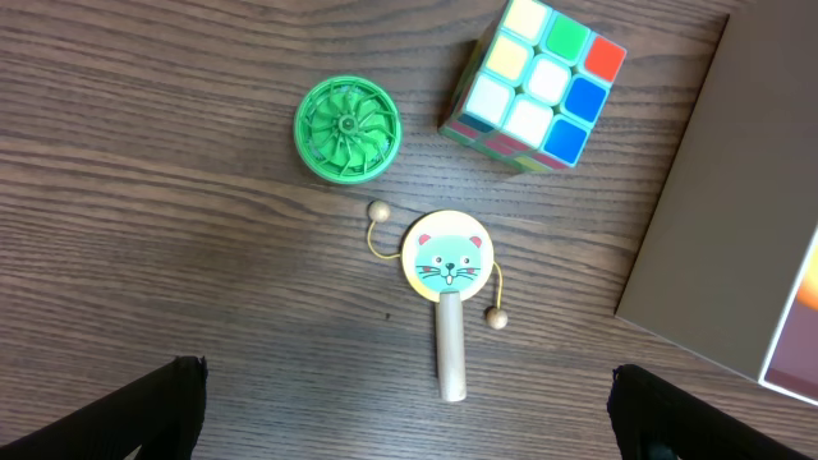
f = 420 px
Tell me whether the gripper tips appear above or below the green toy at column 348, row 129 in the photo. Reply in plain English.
In the photo, the gripper tips are below the green toy at column 348, row 129.
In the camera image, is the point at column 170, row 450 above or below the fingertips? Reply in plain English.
In the camera image, the point at column 170, row 450 is below the fingertips.
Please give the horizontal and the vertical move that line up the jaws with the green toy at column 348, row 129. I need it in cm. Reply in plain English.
Just 2.9 cm left and 2.9 cm up.
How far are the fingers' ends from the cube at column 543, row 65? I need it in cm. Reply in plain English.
Close to 14.1 cm.
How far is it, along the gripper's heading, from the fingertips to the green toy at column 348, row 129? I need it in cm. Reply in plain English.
12.7 cm ahead.
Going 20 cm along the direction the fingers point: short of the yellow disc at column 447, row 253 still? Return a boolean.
False
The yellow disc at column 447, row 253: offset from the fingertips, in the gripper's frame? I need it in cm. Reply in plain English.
Using the gripper's own axes, the move from the fingertips to the yellow disc at column 447, row 253 is 2.0 cm right, 3.7 cm down and 12.4 cm forward.
